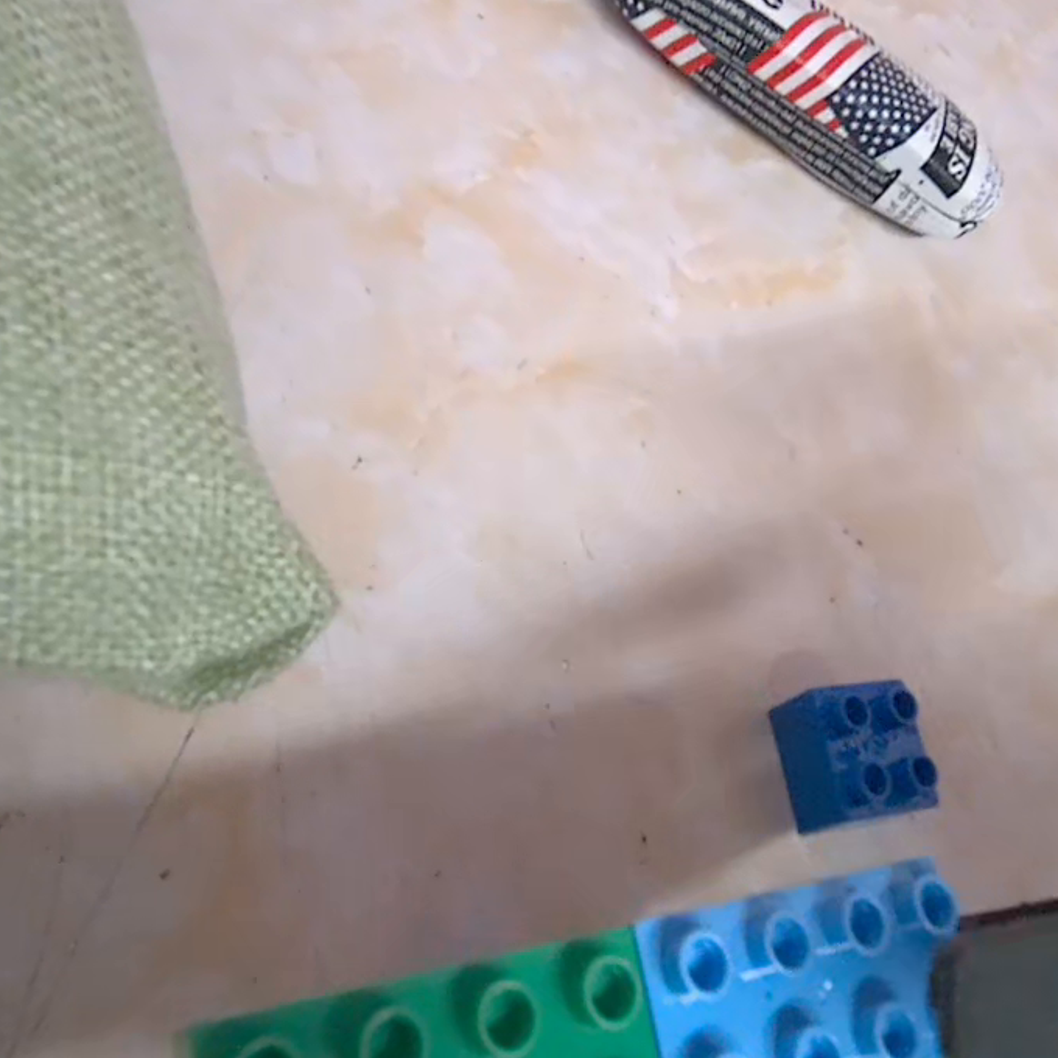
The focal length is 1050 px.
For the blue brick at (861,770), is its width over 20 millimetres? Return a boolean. True
